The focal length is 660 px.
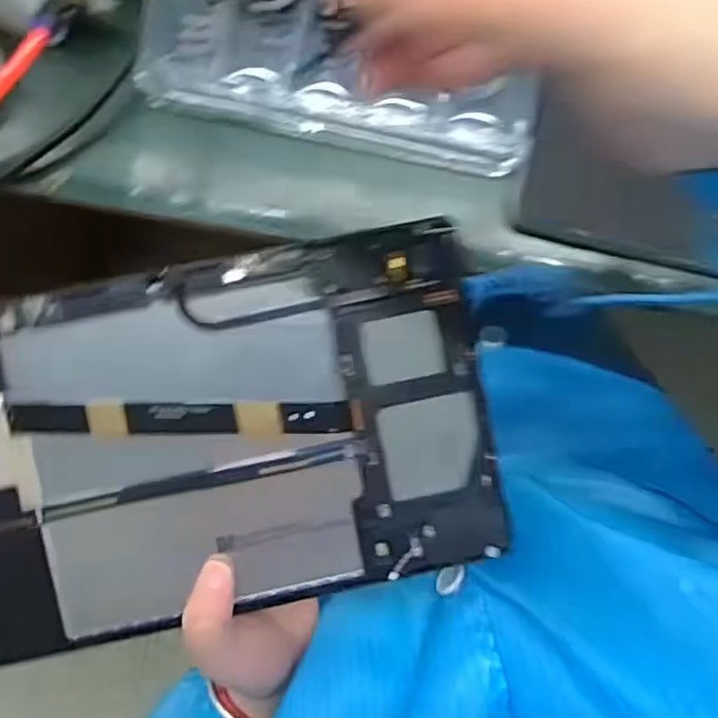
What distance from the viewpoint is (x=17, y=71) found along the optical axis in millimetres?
365

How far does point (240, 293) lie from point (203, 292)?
0.052 ft

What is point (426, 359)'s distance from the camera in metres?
0.287

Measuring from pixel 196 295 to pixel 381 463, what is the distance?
0.107 metres

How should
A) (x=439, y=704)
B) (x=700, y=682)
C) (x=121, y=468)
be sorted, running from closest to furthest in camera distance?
1. (x=700, y=682)
2. (x=439, y=704)
3. (x=121, y=468)

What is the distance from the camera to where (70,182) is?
0.406m

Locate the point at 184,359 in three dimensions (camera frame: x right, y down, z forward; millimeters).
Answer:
(-73, 0, 269)

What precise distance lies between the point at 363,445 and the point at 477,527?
0.063m

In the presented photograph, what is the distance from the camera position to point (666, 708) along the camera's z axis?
0.246 m

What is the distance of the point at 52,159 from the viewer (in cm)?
39.4

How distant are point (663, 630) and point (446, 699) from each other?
0.289ft

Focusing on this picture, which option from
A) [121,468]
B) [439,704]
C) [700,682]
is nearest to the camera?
[700,682]

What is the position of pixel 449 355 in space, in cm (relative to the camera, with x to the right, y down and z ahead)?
(3.8, -0.2, 28.8)

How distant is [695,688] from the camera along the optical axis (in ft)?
0.811

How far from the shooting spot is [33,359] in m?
0.259

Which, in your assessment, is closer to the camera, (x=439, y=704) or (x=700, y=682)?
(x=700, y=682)

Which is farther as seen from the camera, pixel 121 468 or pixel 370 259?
pixel 121 468

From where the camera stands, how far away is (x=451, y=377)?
28.8 centimetres

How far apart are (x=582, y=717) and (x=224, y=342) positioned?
19.4cm

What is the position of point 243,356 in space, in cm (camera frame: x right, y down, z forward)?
(-4.9, -0.1, 27.4)

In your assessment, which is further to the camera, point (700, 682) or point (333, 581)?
point (333, 581)

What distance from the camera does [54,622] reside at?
0.272 meters

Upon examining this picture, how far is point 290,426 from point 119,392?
0.240ft
